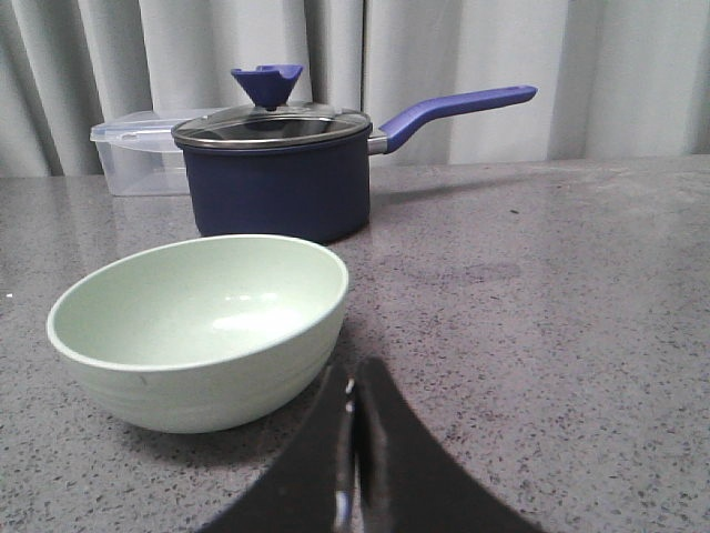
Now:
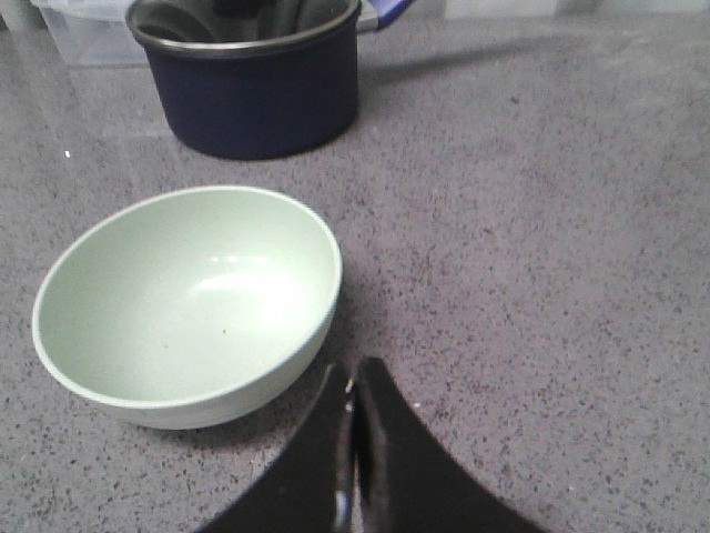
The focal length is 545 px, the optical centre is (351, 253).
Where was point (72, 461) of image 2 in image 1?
[57, 477]
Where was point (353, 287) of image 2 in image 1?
[361, 338]
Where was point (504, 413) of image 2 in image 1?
[520, 437]
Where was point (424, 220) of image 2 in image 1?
[432, 290]
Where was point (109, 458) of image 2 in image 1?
[96, 475]
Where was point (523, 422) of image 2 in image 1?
[541, 444]
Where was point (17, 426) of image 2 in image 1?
[6, 449]
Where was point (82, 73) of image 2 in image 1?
[124, 200]
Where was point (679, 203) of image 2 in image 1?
[681, 277]
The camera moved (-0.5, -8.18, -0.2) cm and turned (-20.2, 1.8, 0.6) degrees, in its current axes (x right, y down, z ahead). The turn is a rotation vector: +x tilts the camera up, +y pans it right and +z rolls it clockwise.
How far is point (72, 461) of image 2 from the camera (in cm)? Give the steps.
Match in image 1: (57, 477)
Lens distortion: small
Without the rotation = (57, 477) rotated by (20.2, -1.8, -0.6) degrees = (59, 278)
Disparity in y = 278 - 461 = -183 px
Pixels from centre = 278 - 253 = 25 px
Depth = (focal length · move down - pixels from centre · move ahead) / disparity = (545 · (-8.18) - 25 · (-0.2)) / (-183) = (-4458.1 - (-5)) / (-183) = -4453.1 / (-183) = 24.3 cm
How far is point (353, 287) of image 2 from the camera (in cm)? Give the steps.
Match in image 1: (361, 338)
Lens distortion: small
Without the rotation = (361, 338) rotated by (20.2, -1.8, -0.6) degrees = (344, 144)
Disparity in y = 144 - 287 = -143 px
Pixels from centre = 144 - 253 = -109 px
Depth = (focal length · move down - pixels from centre · move ahead) / disparity = (545 · (-8.18) - (-109) · (-0.2)) / (-143) = (-4458.1 - 21.8) / (-143) = -4479.9 / (-143) = 31.3 cm
